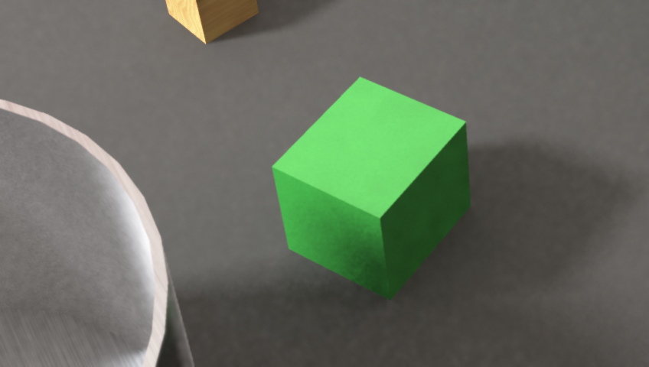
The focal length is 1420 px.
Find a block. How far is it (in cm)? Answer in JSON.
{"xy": [374, 186], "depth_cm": 42.6}
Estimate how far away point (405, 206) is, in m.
0.43
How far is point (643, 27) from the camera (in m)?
0.52
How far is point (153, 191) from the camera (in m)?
0.49
